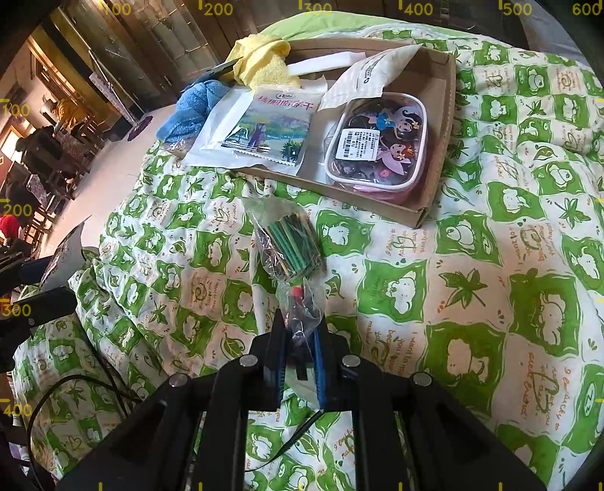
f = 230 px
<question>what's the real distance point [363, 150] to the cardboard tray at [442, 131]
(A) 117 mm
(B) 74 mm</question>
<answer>B</answer>
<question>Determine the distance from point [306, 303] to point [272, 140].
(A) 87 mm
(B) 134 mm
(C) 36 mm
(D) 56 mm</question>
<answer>B</answer>
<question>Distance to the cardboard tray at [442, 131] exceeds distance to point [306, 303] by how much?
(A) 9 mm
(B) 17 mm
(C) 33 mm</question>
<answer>C</answer>
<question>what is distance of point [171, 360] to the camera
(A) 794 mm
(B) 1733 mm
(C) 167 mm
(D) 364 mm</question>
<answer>C</answer>
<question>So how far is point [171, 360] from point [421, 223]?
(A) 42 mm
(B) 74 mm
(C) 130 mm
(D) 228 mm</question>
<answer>D</answer>
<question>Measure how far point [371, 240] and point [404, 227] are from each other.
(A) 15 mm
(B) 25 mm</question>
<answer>B</answer>
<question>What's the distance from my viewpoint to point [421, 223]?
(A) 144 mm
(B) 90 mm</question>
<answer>A</answer>
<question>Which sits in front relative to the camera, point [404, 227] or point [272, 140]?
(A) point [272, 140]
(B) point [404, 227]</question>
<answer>B</answer>
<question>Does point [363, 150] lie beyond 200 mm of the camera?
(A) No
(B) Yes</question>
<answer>A</answer>
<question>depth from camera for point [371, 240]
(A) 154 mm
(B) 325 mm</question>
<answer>A</answer>
